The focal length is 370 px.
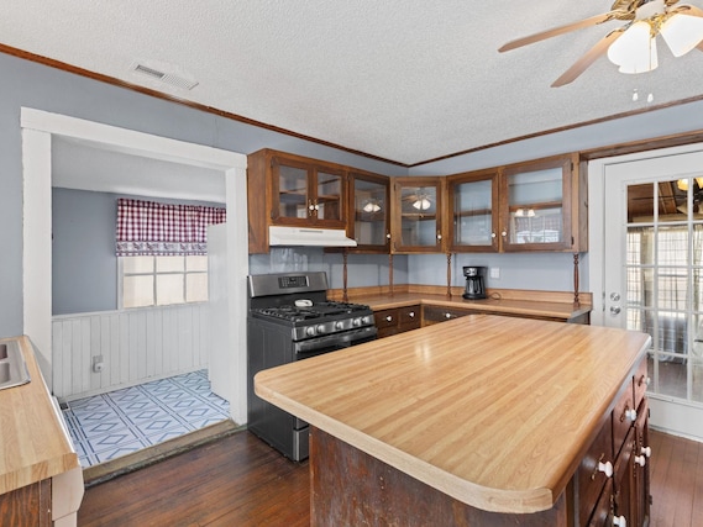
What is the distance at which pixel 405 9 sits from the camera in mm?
1626

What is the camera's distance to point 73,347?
140 inches

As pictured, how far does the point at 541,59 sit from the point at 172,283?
14.1 ft

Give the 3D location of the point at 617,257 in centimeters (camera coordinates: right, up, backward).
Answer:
(211, 5, -296)

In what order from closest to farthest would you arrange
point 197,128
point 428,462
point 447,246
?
point 428,462 < point 197,128 < point 447,246

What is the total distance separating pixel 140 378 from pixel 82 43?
3.27 m

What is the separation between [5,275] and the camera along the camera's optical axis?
1.92 metres

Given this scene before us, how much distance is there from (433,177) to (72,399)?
4.11 meters

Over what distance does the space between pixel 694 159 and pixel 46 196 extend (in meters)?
4.13

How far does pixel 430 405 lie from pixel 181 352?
158 inches

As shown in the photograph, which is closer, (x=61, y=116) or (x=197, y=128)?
(x=61, y=116)

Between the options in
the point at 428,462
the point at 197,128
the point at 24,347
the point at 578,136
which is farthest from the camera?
the point at 578,136

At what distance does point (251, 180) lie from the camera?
286cm

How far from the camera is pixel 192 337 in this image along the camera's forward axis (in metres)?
4.37

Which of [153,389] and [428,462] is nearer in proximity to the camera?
[428,462]

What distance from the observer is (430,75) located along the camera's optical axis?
2.21 m

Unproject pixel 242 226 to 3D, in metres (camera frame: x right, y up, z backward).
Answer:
(-0.85, 0.29, -2.87)

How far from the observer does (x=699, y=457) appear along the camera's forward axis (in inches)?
94.1

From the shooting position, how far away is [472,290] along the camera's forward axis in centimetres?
358

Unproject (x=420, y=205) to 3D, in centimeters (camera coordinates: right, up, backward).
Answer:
(71, 59, -379)

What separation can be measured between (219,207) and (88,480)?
3.42 m

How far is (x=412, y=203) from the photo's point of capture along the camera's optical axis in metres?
3.78
